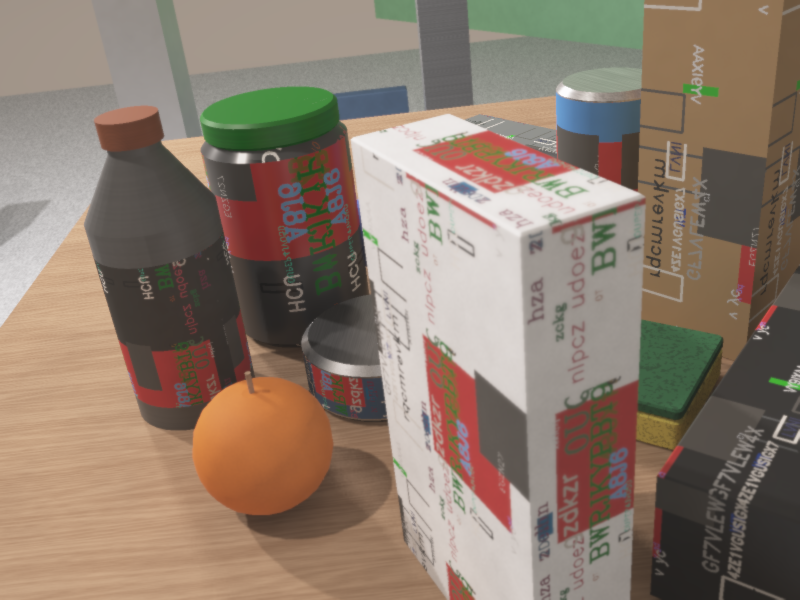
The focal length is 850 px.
range to the surface at (690, 549) (mm) = 302
the box seen at (505, 358) or the jar seen at (285, 207) in front = box
est. distance the jar seen at (285, 207) to the box seen at (505, 358) (mm) = 266
depth of the surface at (254, 251) (mm) = 481
the surface at (46, 179) to the bottle seen at (164, 272) straight line (mm) = 3313
the bottle seen at (164, 272) observed depth (mm) = 408
